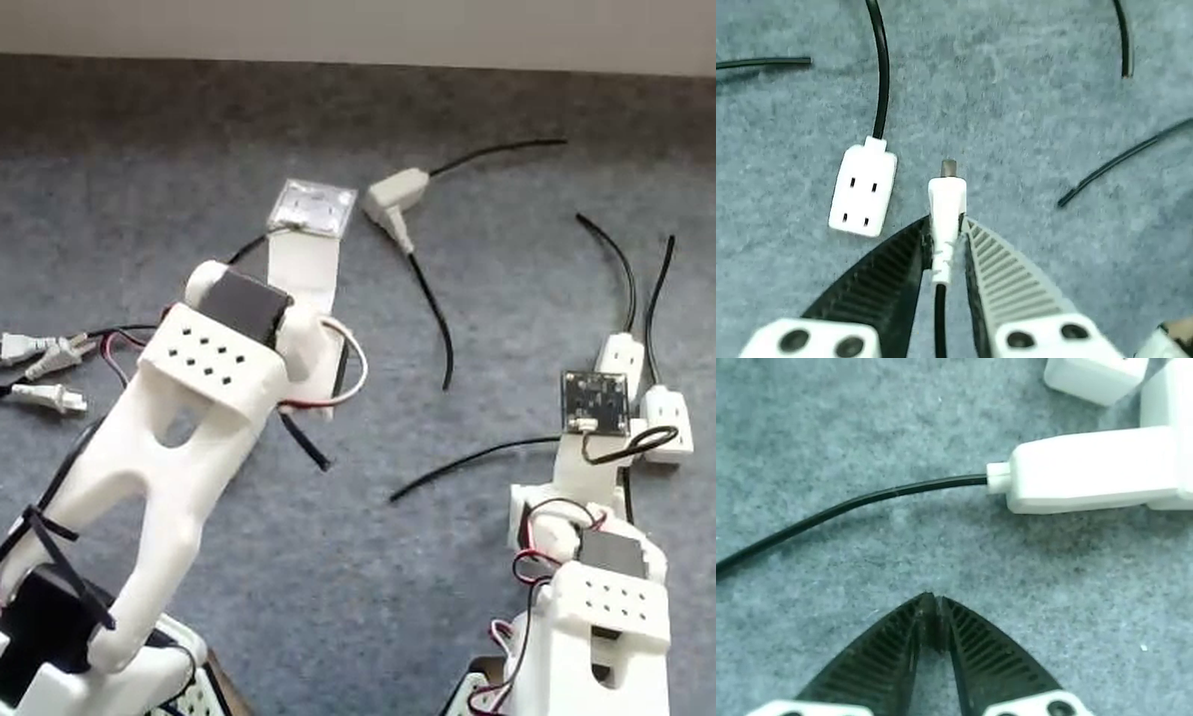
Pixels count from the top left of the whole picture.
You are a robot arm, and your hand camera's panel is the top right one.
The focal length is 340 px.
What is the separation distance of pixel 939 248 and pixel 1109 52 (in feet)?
0.483

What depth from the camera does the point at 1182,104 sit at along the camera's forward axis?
19.7 cm

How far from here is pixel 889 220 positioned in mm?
212

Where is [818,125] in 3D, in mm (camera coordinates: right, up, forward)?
(-78, 31, 194)

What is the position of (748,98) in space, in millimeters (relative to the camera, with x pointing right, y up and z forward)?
(-115, 45, 189)

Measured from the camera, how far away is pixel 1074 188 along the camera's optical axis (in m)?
0.208

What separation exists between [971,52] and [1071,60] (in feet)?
0.185

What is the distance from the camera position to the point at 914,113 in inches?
7.63

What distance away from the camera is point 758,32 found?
18.0 cm

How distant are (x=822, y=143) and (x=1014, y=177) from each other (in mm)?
116

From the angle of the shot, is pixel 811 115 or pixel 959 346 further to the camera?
pixel 959 346

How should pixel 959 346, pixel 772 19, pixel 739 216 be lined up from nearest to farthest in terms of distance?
1. pixel 772 19
2. pixel 739 216
3. pixel 959 346

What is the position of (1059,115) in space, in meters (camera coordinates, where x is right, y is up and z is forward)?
(0.061, 0.037, 0.197)

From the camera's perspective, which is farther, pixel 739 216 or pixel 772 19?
pixel 739 216

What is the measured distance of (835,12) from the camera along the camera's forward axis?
17.9 cm

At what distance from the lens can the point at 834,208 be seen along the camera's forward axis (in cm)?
18.7

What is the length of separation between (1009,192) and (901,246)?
0.110 metres

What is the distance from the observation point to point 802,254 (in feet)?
0.711

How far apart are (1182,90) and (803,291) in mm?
266

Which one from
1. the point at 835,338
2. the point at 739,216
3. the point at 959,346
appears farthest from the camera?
the point at 959,346

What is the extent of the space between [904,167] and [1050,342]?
0.480 feet

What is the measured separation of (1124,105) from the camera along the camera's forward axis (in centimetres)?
19.6

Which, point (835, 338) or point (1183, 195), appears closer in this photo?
point (835, 338)
